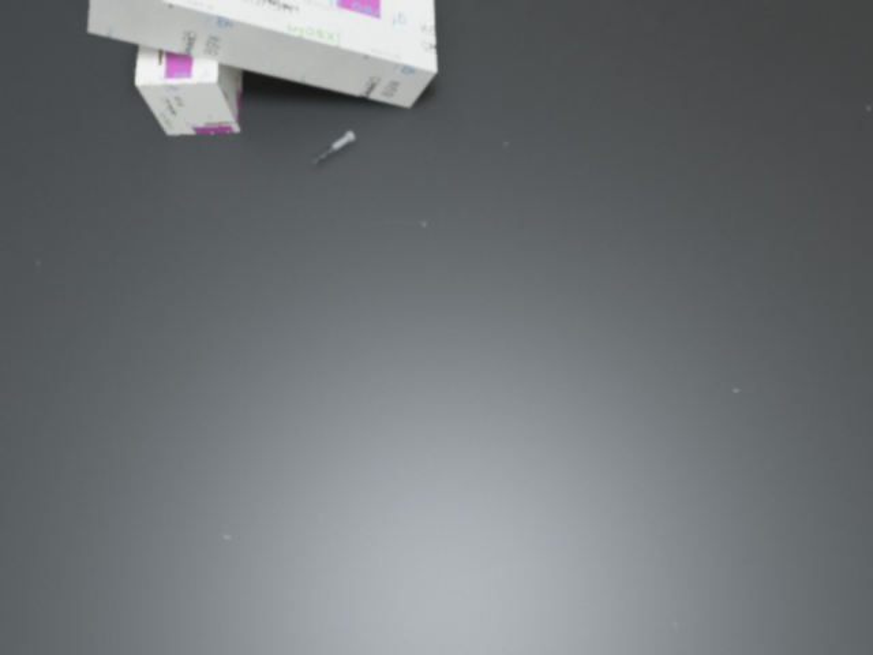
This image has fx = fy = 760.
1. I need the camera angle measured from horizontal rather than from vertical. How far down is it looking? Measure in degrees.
~73 degrees
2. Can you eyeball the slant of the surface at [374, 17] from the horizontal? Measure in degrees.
~26 degrees
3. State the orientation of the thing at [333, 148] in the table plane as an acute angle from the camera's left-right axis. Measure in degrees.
~38 degrees
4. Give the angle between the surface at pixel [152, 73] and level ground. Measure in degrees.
~0 degrees
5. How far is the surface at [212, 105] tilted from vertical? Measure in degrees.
~0 degrees
